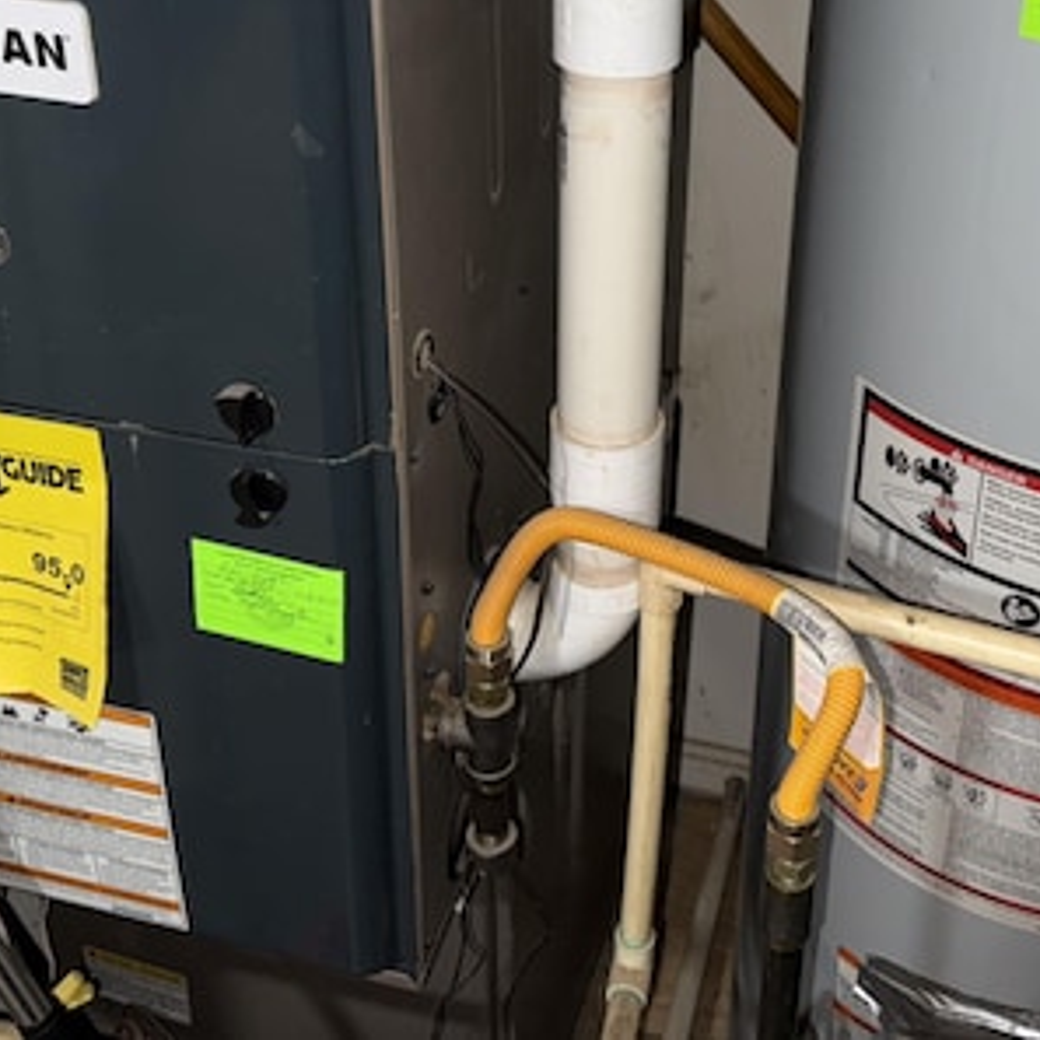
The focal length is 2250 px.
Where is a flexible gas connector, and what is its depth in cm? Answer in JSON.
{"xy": [709, 579], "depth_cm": 135.3}
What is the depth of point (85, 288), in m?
1.310
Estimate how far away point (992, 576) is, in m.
1.371
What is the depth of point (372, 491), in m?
1.355
